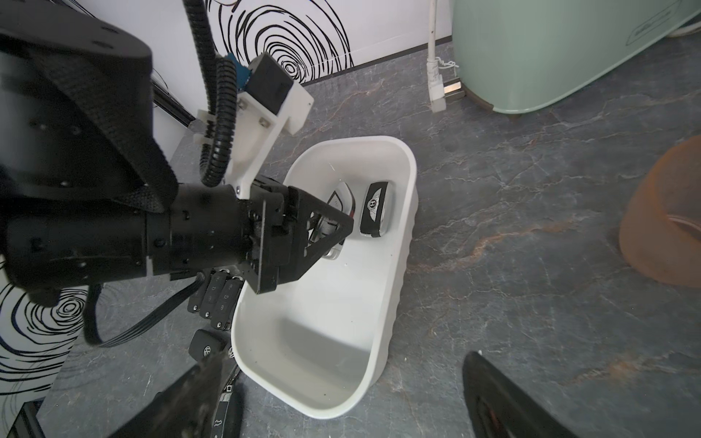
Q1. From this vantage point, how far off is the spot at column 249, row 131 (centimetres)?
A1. 16.9 cm

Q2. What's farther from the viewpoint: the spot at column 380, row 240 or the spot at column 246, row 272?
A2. the spot at column 380, row 240

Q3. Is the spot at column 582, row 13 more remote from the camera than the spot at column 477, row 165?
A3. no

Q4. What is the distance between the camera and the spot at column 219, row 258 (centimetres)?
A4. 16.4 cm

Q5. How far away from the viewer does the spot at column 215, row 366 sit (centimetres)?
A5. 8.8 cm

